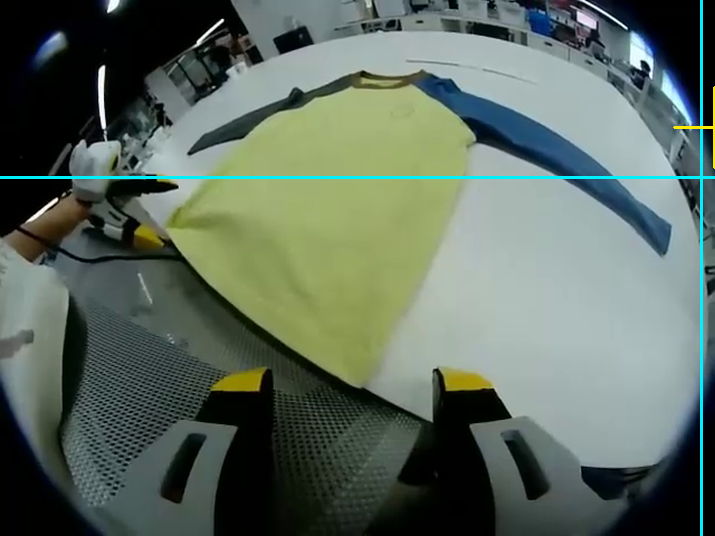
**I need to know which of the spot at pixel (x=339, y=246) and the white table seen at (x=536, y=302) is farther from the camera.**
Comparing how far the spot at pixel (x=339, y=246) and the white table seen at (x=536, y=302) are from the camera, the farther is the spot at pixel (x=339, y=246).

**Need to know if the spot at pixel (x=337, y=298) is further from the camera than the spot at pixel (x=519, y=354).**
Yes

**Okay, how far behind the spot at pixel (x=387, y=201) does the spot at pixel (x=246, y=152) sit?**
The camera's distance to the spot at pixel (x=246, y=152) is greater than its distance to the spot at pixel (x=387, y=201) by 117 mm.

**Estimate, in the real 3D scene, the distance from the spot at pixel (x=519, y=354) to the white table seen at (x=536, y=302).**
The Euclidean distance from the spot at pixel (x=519, y=354) to the white table seen at (x=536, y=302) measures 39 mm.

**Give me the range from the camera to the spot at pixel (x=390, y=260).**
The distance between the lens and the spot at pixel (x=390, y=260) is 166 mm.

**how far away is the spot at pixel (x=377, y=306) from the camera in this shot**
The camera sees the spot at pixel (x=377, y=306) at a depth of 154 mm.

